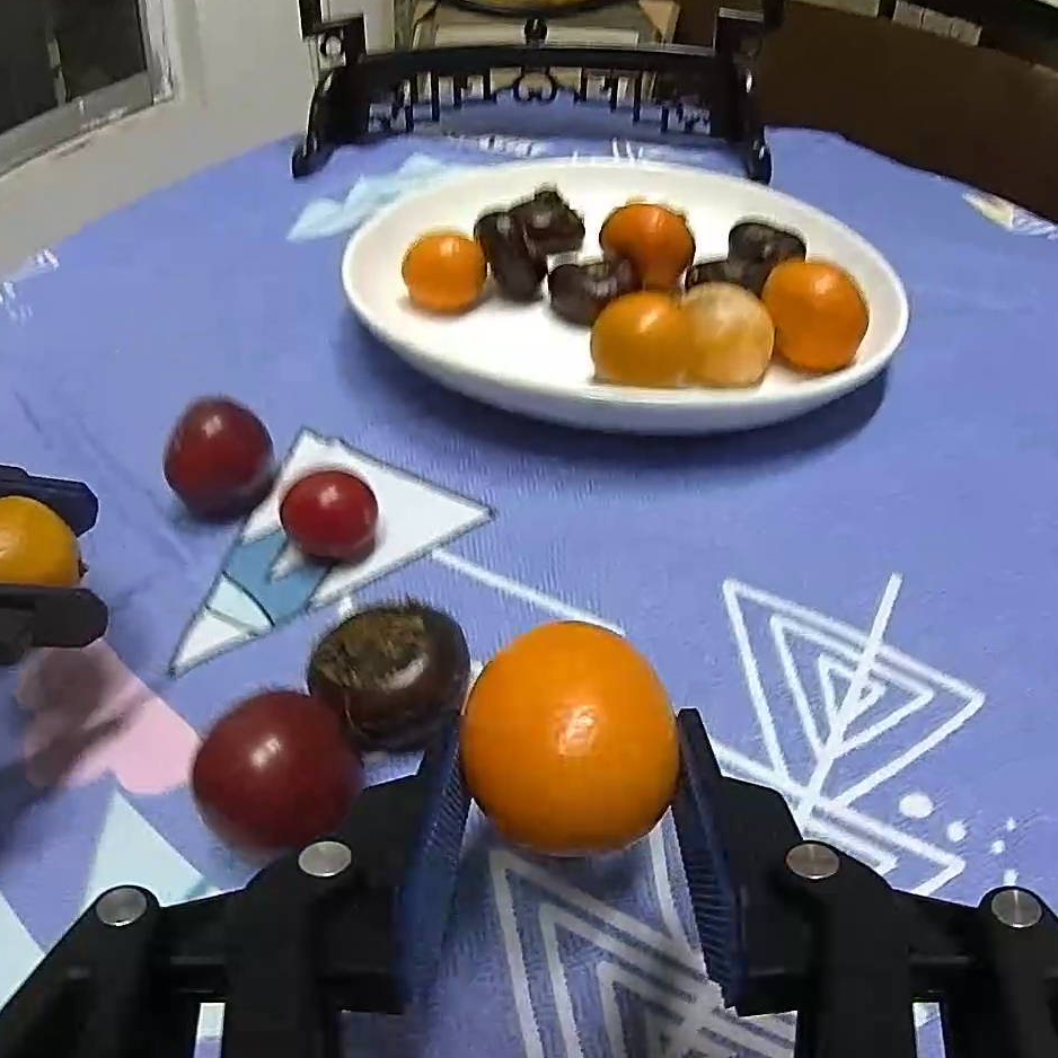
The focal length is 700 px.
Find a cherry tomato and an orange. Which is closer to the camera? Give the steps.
Cherry tomato: at (326, 511), depth ~ 19.6 cm
Orange: at (570, 744), depth ~ 9.9 cm
Comparison: 9.9 < 19.6
Closer to the camera: orange
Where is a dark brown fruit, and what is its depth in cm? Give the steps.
Location: (589, 287)
Opposite edges: (550, 296), (640, 289)
Apparent span = sqrt((640 - 550)**2 + (296 - 289)**2) = 90 px
Physical span ~ 3.9 cm
Depth = focal length * physical span / apparent span = 700 * 3.9 / 90 = 30.3 cm
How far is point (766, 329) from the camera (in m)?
0.25
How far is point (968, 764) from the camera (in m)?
0.16
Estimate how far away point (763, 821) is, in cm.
8.9
